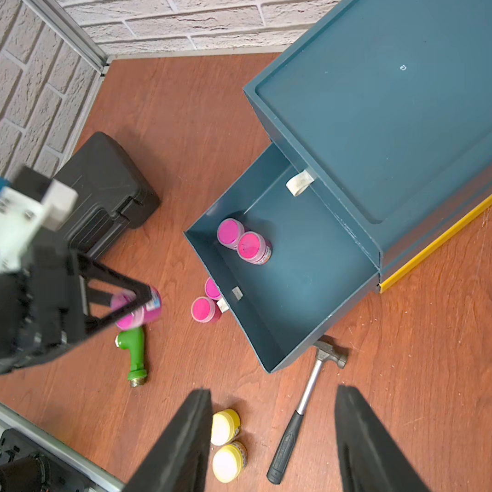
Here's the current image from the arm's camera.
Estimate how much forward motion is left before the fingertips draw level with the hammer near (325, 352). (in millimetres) About 222 millimetres, forward only.
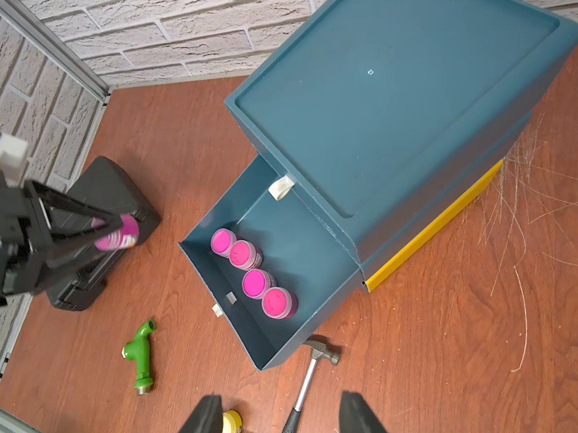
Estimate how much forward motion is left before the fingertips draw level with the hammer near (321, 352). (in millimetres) About 224 millimetres, forward only.
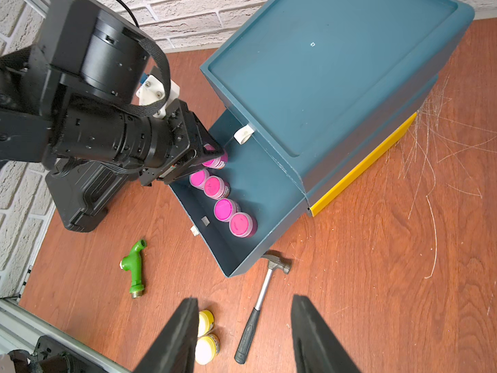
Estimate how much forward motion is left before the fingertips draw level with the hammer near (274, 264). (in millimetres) About 226 millimetres, forward only.
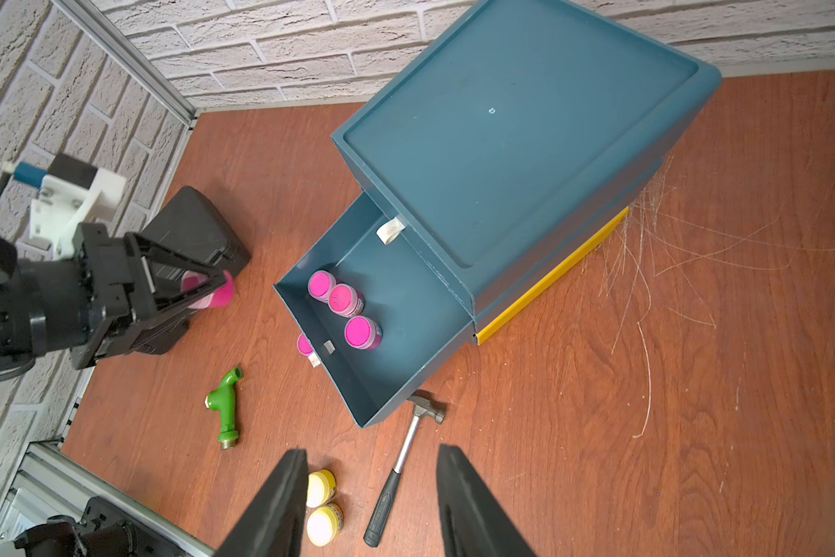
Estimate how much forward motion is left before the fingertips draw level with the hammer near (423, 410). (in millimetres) About 223 millimetres, forward only.
